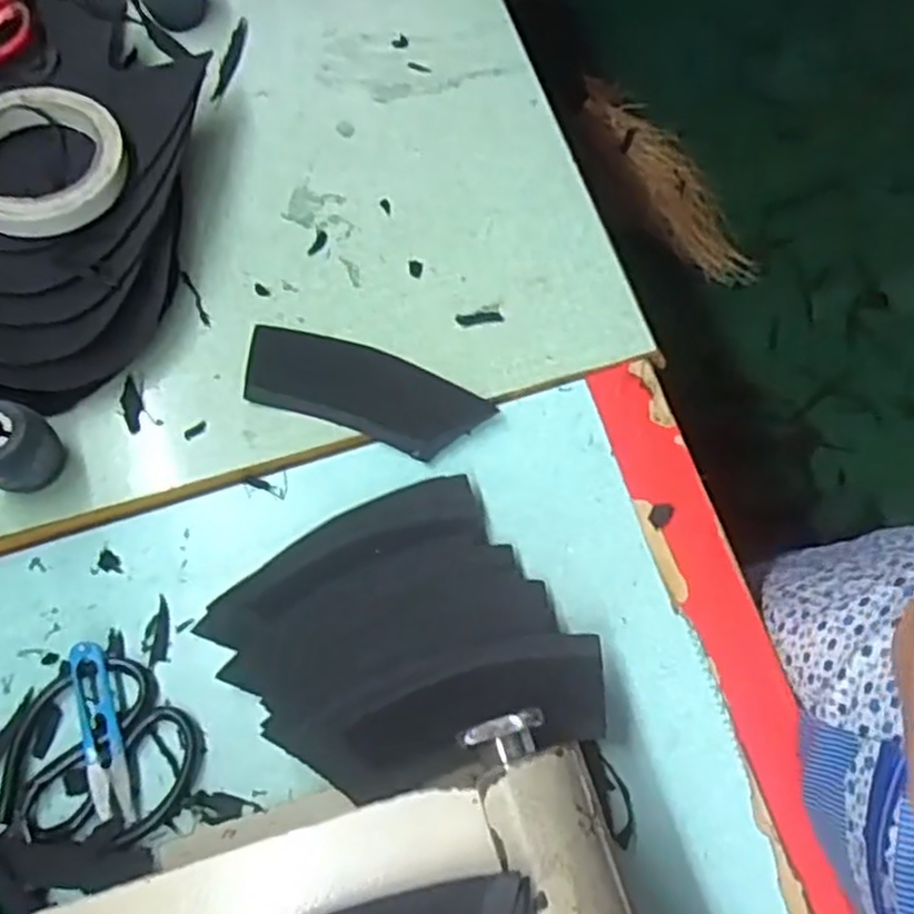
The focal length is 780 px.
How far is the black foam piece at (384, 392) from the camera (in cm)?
50.0
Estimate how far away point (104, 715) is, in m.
0.439
